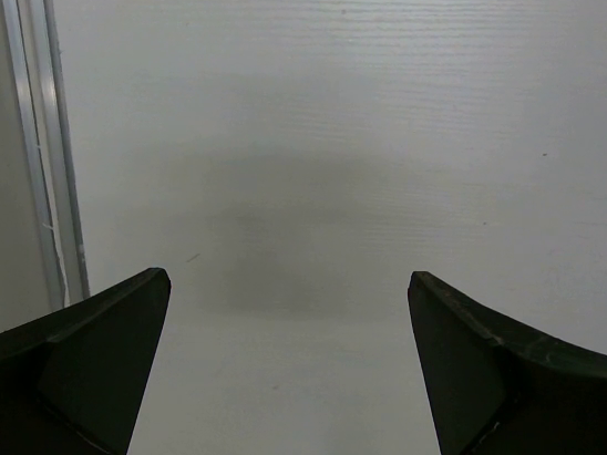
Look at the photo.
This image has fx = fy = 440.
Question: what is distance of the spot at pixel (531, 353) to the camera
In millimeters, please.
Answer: 77 millimeters.

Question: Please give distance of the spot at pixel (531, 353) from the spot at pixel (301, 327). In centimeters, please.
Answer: 28.7 centimeters.

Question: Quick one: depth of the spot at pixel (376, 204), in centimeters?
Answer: 31.7 centimeters.

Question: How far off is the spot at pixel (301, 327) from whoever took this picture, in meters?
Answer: 0.355 meters.

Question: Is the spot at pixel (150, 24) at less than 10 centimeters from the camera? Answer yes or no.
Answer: No.

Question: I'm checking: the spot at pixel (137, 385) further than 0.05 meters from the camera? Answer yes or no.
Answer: Yes.

